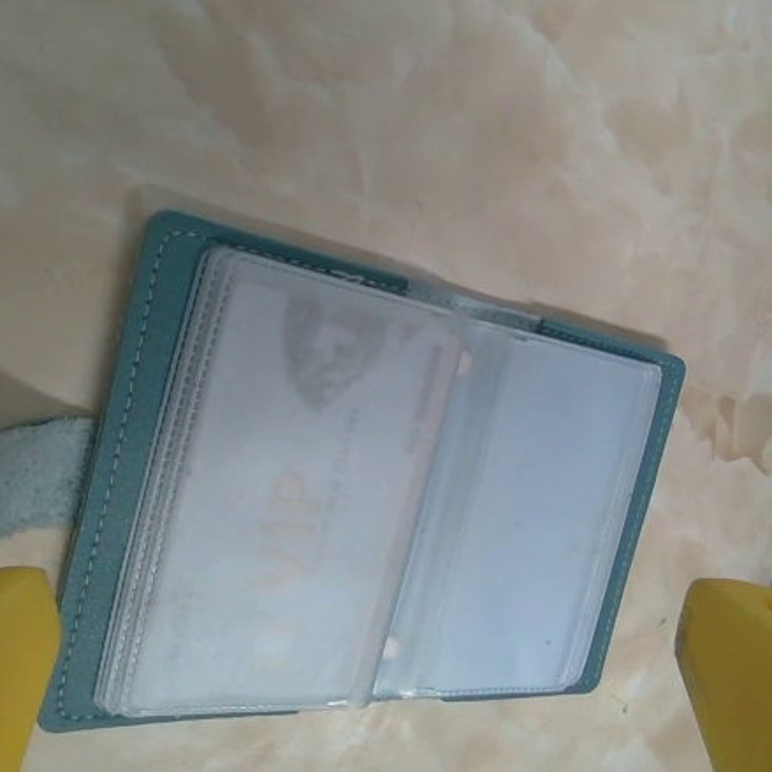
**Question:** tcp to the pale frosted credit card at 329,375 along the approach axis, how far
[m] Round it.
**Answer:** 0.06 metres

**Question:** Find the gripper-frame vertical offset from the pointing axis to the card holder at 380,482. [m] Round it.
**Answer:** 0.02 metres down

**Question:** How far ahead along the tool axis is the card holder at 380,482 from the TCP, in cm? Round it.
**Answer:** 6 centimetres

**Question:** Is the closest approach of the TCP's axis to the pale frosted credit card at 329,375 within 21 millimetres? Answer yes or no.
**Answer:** Yes

